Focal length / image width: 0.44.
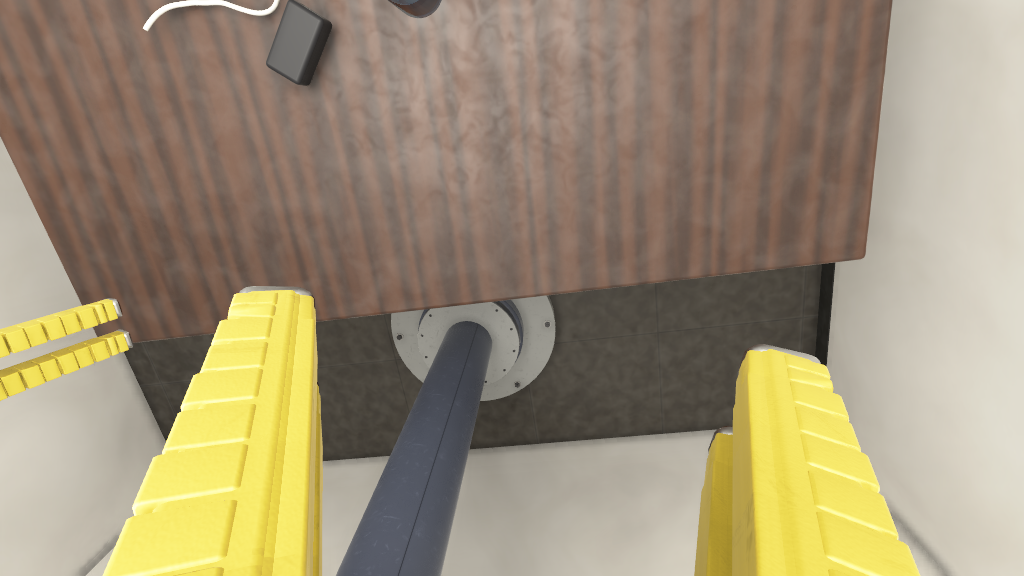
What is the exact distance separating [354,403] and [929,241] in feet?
5.62

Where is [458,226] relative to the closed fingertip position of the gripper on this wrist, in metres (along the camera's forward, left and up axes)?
(0.557, 0.084, 0.119)

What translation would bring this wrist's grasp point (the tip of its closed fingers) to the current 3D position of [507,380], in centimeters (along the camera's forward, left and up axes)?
(143.8, 1.9, -28.5)

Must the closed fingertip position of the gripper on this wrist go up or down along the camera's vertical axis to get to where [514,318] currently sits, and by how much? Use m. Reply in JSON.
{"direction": "down", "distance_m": 0.066}

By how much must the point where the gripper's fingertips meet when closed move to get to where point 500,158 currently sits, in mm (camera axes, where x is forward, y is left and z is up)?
(520, 20, 211)

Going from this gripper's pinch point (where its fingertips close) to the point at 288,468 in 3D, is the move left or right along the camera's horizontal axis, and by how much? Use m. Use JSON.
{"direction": "left", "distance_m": 0.039}

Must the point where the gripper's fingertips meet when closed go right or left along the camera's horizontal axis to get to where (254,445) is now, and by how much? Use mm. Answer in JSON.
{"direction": "left", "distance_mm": 46}

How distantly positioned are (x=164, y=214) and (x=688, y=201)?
0.79m

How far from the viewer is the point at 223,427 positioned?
7.9cm

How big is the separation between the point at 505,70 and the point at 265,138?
0.36m

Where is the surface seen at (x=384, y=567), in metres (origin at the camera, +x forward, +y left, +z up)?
(0.638, 0.174, -0.381)

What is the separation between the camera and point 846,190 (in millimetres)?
649

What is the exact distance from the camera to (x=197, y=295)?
76.8 cm

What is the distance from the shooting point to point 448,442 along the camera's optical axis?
35.74 inches

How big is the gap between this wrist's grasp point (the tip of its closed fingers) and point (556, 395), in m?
1.55

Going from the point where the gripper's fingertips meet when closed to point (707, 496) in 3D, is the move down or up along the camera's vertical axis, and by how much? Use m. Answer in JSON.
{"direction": "down", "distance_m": 0.029}

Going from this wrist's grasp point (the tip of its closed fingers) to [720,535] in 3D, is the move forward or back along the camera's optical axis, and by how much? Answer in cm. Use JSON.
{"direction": "back", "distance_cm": 3.5}

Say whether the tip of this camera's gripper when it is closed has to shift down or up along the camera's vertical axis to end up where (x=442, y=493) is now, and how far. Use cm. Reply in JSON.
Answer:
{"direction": "down", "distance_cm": 32.4}

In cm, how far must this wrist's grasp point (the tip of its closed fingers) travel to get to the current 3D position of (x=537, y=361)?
142.5

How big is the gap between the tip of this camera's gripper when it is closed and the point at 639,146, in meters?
0.58
